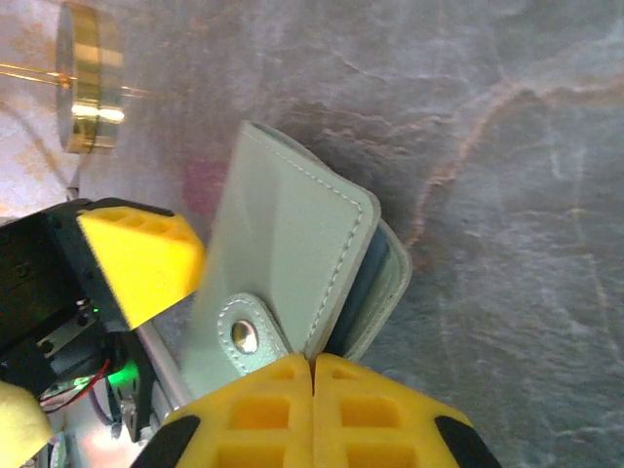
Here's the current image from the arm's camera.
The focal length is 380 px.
Going straight from the credit cards at (368,278) to the spot at (67,324) covers 6.3 inches.
Measured from the camera, the spot at (273,184) is 4.2 inches away.
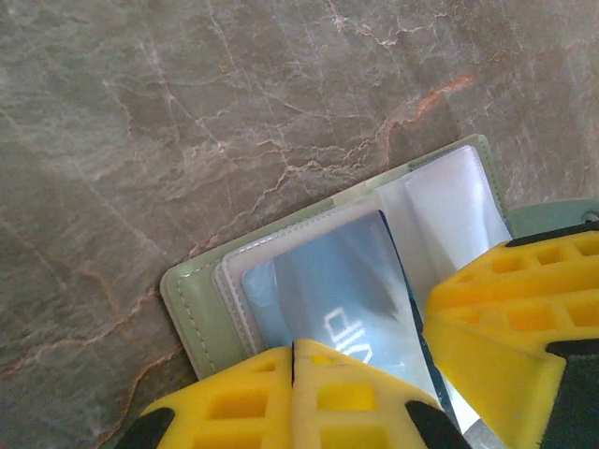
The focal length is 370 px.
Going straight from the spot at (152,45) to the spot at (80,326) covers 2.7 inches.
Measured from the camera, the card at (337,280) is 4.5 inches away.
